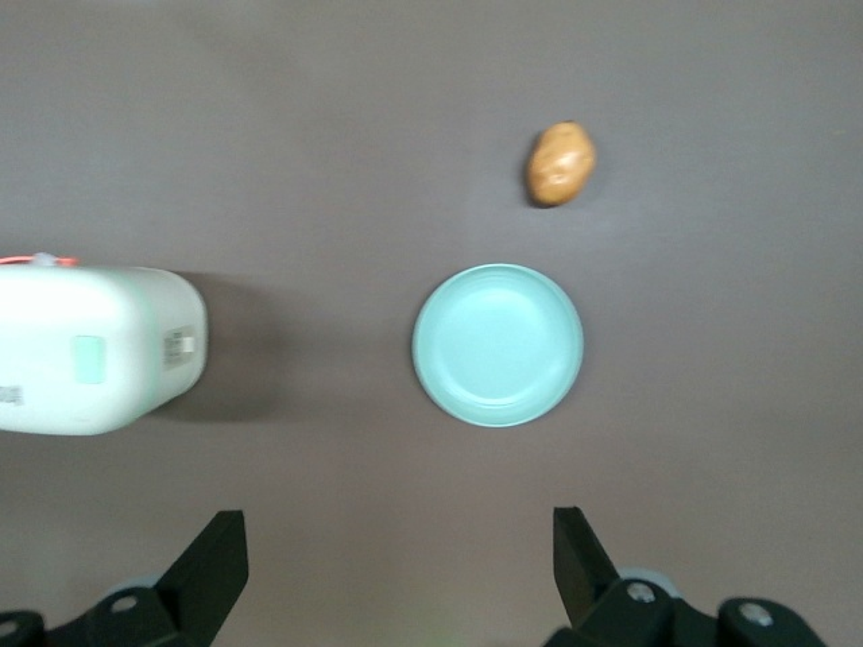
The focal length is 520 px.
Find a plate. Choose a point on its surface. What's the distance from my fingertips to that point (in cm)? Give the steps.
Where the fingertips would meet: at (404, 503), depth ≈ 15.5 cm
Plate: at (499, 337), depth ≈ 63.5 cm
Ahead = object depth − fingertip depth = 63.5 − 15.5 = 48.0 cm
Right of the fingertips ≈ 8.5 cm
Down from the fingertips ≈ -3.7 cm
Straight-line distance = √(ahead² + right² + down²) = √(48.0² + 8.5² + (-3.7)²) = 48.9 cm
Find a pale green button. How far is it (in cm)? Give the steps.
Location: (88, 349)
Edges: (88, 336), (88, 383)
Size in pixels = 383 − 336 = 47 px
Physical size ≈ 4.4 cm
Distance from the camera = focal length × physical size ÷ size in pixels = 520 × 4.4 ÷ 47 = 48.7 cm
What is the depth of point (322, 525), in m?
0.682
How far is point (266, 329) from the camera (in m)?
0.653
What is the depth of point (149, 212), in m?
0.639
